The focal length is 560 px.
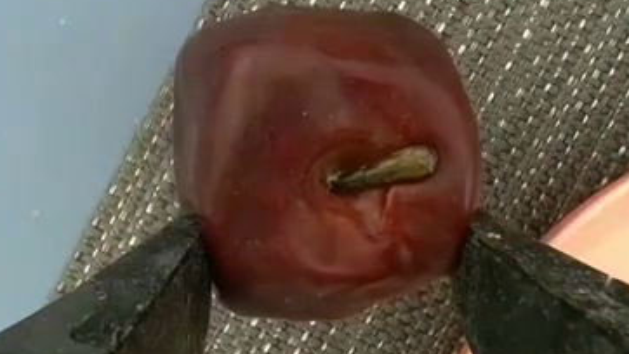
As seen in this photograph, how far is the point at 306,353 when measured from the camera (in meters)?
0.155

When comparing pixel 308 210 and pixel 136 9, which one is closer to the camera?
pixel 308 210

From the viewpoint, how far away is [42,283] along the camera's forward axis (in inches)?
5.54

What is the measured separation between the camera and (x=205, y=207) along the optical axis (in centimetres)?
9.0

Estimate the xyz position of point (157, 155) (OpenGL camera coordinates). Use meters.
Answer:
(-0.040, 0.006, -0.140)

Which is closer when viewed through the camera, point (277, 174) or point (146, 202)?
point (277, 174)

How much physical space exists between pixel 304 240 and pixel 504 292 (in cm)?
3.2

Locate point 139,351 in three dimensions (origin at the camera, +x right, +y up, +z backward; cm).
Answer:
(-2.0, -2.0, -6.4)

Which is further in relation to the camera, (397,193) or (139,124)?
(139,124)

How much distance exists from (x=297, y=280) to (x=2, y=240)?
0.295ft

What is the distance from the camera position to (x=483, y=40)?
0.480ft

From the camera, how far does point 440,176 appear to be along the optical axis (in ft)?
0.301

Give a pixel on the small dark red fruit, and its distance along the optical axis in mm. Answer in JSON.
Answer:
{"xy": [327, 160], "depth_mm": 88}

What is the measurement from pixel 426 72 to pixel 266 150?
0.093 feet

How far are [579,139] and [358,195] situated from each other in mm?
90

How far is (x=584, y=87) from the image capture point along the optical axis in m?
0.151

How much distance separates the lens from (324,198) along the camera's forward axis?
8.9cm

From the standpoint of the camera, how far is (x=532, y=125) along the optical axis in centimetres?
15.0
